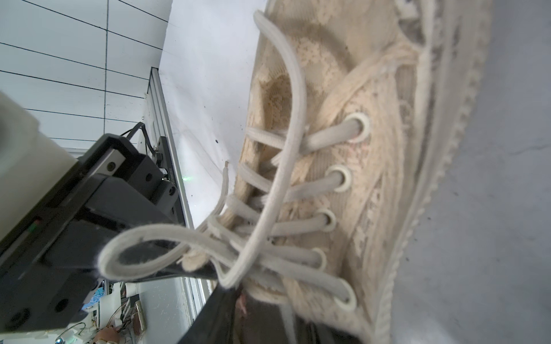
distance from camera to the spot at pixel (196, 35) (m) ... 0.251
distance from camera to the spot at pixel (233, 30) (m) ... 0.183
the spot at pixel (162, 38)/the spot at pixel (276, 27) farther from lens ... spot at pixel (162, 38)
the spot at pixel (215, 103) camera range (m) ... 0.214
the spot at pixel (153, 121) distance from lens (m) ... 0.437
distance from camera to the spot at pixel (209, 61) (m) ... 0.223
